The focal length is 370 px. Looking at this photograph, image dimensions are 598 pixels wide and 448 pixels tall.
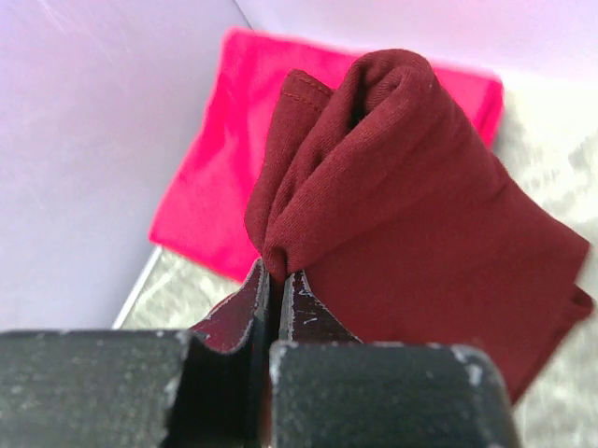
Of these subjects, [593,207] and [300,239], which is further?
[593,207]

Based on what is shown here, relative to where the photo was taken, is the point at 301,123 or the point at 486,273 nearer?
the point at 301,123

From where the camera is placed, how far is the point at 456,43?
0.33m

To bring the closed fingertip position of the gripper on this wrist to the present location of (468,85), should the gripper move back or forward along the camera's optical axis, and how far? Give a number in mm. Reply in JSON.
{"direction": "forward", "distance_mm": 117}

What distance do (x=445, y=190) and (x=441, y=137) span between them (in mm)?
24

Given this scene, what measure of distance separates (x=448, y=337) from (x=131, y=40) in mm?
398

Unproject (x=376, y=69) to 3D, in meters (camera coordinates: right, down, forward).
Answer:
(0.027, -0.055, 0.127)

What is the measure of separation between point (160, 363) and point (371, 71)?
0.12 meters

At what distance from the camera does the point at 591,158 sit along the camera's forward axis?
0.28m

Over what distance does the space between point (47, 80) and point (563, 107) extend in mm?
451

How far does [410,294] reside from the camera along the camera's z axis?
0.17 metres

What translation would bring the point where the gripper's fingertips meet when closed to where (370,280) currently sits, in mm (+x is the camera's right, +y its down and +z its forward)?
(37, 5, 7)

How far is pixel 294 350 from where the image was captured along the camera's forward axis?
0.107 ft

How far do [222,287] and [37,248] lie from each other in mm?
194

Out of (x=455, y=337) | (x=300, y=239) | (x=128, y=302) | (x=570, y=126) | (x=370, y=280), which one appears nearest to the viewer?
(x=300, y=239)

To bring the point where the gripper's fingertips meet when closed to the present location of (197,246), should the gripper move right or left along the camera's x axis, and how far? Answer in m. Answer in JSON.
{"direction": "left", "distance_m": 0.076}

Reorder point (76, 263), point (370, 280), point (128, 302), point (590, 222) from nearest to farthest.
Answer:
1. point (370, 280)
2. point (590, 222)
3. point (76, 263)
4. point (128, 302)

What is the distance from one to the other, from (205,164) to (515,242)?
0.786ft

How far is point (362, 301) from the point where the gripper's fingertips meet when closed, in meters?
0.04

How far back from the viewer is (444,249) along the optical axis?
6.43 inches

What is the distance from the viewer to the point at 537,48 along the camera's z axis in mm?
286

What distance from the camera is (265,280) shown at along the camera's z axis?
0.387 ft

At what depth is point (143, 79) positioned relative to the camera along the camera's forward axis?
398 millimetres

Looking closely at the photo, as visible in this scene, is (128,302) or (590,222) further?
(128,302)

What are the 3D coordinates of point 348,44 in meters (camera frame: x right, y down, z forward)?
(0.058, -0.206, 0.411)

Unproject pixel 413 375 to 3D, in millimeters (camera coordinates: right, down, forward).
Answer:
(10, 13, 31)

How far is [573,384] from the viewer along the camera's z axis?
25.0cm
